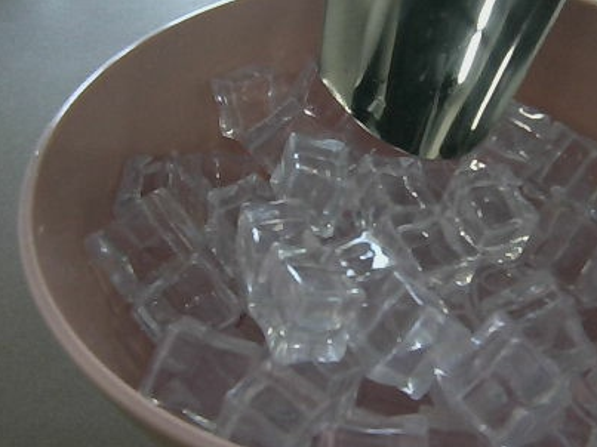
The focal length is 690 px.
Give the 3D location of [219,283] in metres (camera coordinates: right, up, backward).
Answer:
(-0.024, -0.018, -0.212)

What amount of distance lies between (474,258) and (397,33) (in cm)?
7.2

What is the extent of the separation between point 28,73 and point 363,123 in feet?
0.85

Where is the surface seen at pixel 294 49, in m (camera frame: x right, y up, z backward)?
(-0.002, 0.063, -0.249)

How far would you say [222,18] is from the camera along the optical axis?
0.24 m

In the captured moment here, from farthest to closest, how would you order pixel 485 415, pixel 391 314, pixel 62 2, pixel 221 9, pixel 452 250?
pixel 62 2, pixel 221 9, pixel 452 250, pixel 391 314, pixel 485 415

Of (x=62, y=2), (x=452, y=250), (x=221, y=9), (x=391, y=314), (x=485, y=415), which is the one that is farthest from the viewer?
(x=62, y=2)

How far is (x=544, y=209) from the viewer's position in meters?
0.22

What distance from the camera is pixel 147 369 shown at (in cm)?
18.6

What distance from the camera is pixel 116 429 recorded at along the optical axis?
9.35 inches

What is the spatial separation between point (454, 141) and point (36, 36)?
321mm

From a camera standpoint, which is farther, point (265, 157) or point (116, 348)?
point (265, 157)

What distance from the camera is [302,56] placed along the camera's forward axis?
252mm

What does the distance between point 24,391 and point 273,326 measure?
4.59 inches

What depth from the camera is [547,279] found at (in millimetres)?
198

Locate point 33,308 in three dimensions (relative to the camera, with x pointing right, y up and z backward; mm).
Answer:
(-103, -33, -280)

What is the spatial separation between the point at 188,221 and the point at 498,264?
97mm

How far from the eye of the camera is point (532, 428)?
16.1cm

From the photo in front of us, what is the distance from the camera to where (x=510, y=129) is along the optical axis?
9.78 inches

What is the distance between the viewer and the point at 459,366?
0.17m

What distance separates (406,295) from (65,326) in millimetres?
90

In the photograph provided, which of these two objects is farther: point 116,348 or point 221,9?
point 221,9

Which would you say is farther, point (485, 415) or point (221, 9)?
point (221, 9)
